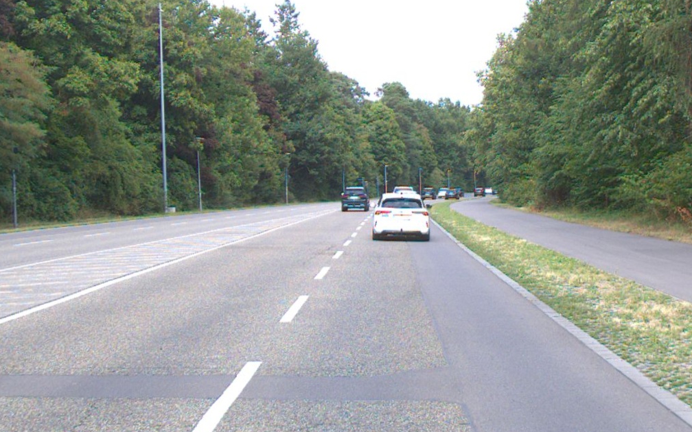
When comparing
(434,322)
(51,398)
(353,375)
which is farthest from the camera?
(434,322)

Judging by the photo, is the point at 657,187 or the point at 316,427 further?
the point at 657,187

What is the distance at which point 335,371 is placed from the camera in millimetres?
9602

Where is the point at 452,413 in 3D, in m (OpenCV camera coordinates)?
(0.75, 1.33, 7.79)

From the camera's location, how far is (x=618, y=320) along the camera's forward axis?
1299cm

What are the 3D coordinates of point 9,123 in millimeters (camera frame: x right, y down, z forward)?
(-13157, -3452, 44175)

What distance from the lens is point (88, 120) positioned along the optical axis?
2502 inches

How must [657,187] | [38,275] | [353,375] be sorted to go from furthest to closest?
[657,187] → [38,275] → [353,375]

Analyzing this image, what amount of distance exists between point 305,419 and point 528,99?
73272 millimetres

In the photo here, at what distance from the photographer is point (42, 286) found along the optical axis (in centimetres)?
1774

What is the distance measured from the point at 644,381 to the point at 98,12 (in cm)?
5131

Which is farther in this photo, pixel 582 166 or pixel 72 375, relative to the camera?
pixel 582 166

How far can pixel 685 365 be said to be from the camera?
32.0 feet

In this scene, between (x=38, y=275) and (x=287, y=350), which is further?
(x=38, y=275)

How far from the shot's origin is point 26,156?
53400 mm

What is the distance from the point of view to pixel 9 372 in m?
9.55

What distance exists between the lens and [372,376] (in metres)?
9.38

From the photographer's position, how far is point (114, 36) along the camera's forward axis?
57.2 metres

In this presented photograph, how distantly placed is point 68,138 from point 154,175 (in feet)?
47.2

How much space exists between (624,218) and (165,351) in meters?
35.3

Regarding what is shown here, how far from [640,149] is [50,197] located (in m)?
30.5

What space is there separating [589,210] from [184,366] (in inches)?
1707

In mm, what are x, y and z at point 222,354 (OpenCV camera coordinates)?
(-1150, 1233, 10411)
